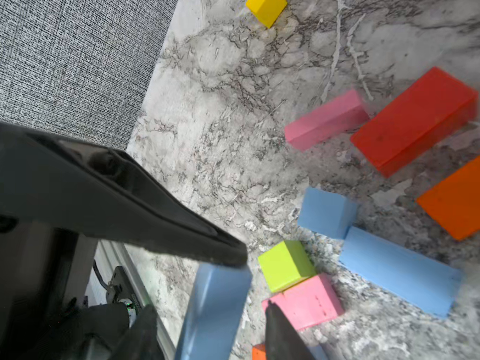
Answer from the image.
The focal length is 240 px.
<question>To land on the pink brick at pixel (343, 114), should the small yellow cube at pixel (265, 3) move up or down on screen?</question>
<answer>down</answer>
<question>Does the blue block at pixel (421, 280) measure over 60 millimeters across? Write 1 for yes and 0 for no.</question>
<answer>0</answer>
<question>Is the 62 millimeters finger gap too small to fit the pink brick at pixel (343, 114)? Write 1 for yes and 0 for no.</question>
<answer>0</answer>
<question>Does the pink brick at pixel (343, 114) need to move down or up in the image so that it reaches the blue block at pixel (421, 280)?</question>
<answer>down</answer>
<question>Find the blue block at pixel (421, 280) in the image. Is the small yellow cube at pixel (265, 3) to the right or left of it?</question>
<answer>left</answer>
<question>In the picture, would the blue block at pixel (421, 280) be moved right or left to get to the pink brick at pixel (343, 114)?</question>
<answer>left</answer>
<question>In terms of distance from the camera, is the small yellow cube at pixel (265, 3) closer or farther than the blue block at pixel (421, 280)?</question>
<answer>farther</answer>
